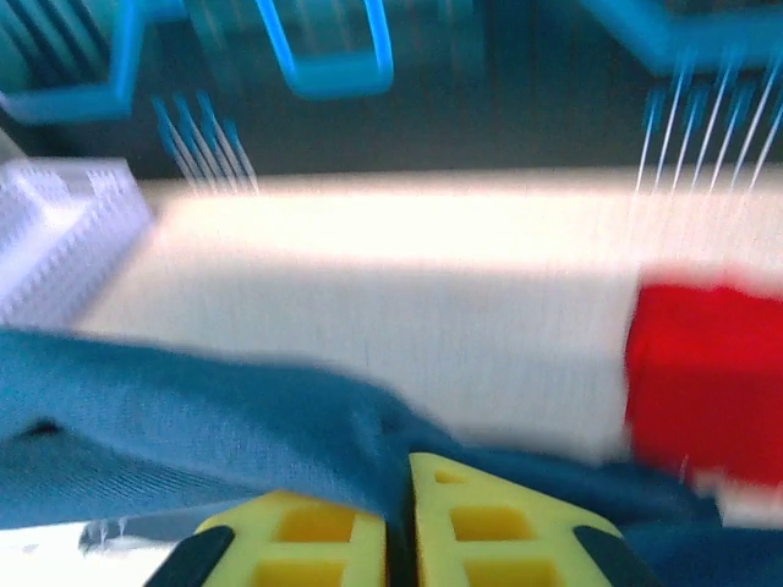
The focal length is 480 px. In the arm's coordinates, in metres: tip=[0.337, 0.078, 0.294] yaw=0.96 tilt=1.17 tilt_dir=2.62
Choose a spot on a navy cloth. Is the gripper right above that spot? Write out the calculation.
Navy cloth: at (115, 431)
Where the gripper would land: below the image
Error right in the image ≈ -0.049 m
Error up in the image ≈ 0.004 m
Image right, in the arm's axes = (cos(yaw), sin(yaw)) = (cos(0.96), sin(0.96)) = (0.574, 0.819)
Image up, in the arm's axes = (-sin(yaw), cos(yaw)) = (-0.819, 0.574)
Move = error right × image right + error up × image up = -0.049 × (0.574, 0.819) + 0.004 × (-0.819, 0.574) = (-0.031, -0.038) m
New position = tip + move = (0.337, 0.078) + (-0.031, -0.038) = (0.306, 0.040) m
Distance to move = √((-0.031)² + (-0.038)²) = 0.049 m
Lined up (within 0.02 m)? 0.049 ≥ 0.02, so no
